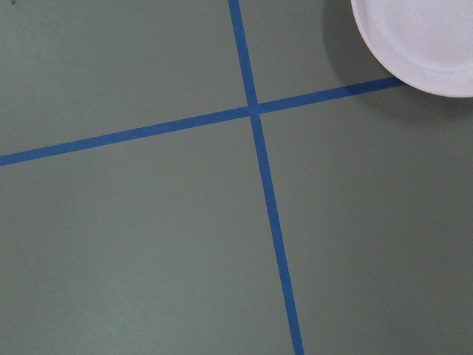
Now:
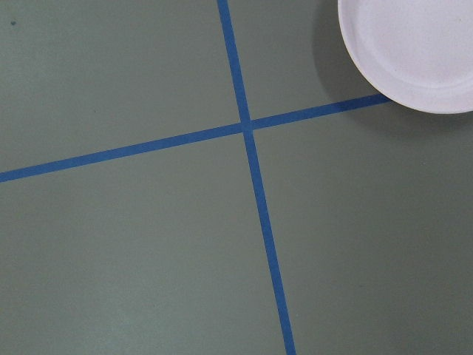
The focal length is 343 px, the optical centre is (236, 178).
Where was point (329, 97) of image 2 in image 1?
[340, 80]
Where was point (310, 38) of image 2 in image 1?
[320, 20]
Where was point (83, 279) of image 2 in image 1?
[85, 266]
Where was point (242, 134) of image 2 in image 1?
[249, 118]
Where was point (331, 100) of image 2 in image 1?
[341, 83]
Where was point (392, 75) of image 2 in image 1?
[404, 58]
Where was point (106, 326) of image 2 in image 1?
[108, 314]
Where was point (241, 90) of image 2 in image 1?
[248, 73]
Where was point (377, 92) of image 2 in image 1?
[389, 75]
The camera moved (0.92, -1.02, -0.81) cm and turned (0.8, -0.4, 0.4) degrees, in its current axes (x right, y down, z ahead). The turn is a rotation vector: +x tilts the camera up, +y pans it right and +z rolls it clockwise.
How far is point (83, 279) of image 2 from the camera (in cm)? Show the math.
Match in image 1: (85, 266)
Lens distortion: small
Without the rotation = (85, 266) rotated by (-0.8, 0.4, -0.4) degrees = (88, 272)
Disparity in y = 272 - 279 = -7 px, too small to triangulate
Depth by eye: about 37.6 cm
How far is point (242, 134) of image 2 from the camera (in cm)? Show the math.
Match in image 1: (249, 118)
Lens distortion: small
Without the rotation = (249, 118) rotated by (-0.8, 0.4, -0.4) degrees = (251, 123)
Disparity in y = 123 - 134 = -11 px
Pixels from centre = 123 - 178 = -55 px
Depth = (focal length * move down - pixels from centre * move ahead) / disparity = (343 * (-1.02) - (-55) * (-0.81)) / (-11) = (-349.86 - 44.55) / (-11) = -394.41 / (-11) = 35.9 cm
